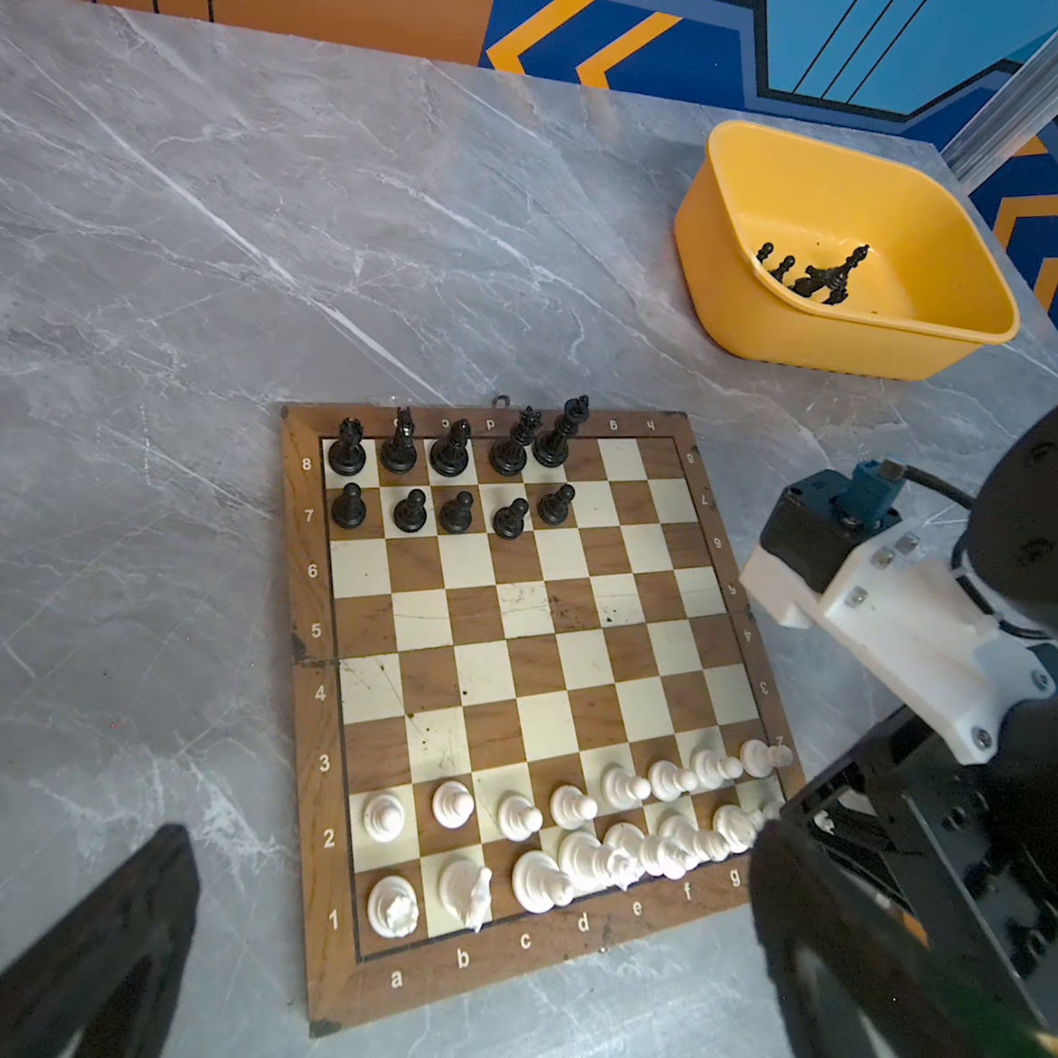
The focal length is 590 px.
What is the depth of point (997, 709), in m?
0.179
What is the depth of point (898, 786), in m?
0.170
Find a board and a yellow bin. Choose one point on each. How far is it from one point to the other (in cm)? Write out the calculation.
Board: pixel (532, 642), depth: about 28.1 cm
Yellow bin: pixel (843, 349), depth: about 41.0 cm
Difference across the image: about 28.1 cm
Depth difference = 41.0 - 28.1 = 12.9 cm
Total distance = sqrt(difference across the image^2 + depth difference^2) = sqrt(28.1^2 + 12.9^2) = 30.9 cm
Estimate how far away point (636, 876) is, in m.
0.249
